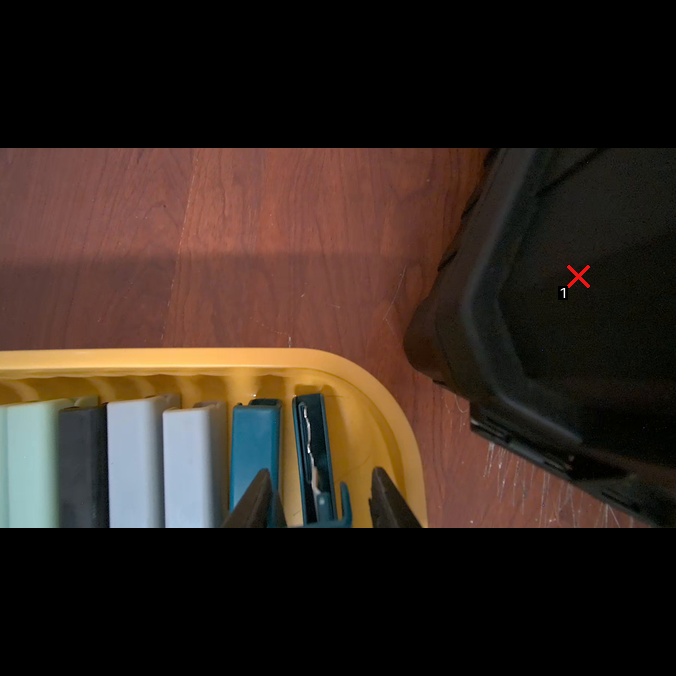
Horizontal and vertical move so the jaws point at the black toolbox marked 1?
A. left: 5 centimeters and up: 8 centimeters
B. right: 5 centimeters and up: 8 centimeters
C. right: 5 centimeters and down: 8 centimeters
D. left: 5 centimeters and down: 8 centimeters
B
